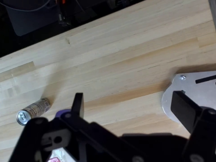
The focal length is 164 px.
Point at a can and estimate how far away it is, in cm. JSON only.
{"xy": [33, 111], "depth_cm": 53.1}
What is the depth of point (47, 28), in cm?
59.7
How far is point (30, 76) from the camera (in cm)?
63.1
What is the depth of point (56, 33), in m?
0.60
